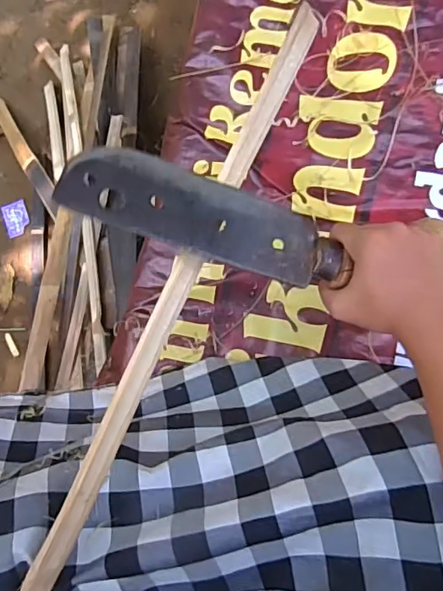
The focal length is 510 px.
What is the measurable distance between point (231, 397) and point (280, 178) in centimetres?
28.3

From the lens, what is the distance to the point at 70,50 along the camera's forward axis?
1189 millimetres

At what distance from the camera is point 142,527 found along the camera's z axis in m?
0.438

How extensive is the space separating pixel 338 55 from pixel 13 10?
94.0 centimetres

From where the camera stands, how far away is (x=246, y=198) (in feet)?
1.439

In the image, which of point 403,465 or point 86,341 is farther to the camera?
point 86,341

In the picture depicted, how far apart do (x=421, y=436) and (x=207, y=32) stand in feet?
1.918

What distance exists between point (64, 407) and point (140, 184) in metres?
0.322

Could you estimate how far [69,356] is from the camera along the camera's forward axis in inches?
35.56

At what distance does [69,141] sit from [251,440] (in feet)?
2.662

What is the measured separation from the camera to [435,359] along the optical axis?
400mm

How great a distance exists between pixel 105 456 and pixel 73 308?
557 mm

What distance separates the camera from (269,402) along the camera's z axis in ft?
1.836

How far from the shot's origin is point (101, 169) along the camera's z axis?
383mm

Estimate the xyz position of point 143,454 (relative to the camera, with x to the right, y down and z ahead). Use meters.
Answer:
(-0.080, 0.159, 0.499)

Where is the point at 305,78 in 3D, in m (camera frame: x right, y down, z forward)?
(0.104, -0.278, 0.682)

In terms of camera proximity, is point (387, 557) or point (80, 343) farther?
point (80, 343)

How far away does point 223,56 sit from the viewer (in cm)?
71.1

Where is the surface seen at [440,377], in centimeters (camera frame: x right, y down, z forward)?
(16.1, 6.3, 39.8)

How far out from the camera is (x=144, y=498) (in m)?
0.452
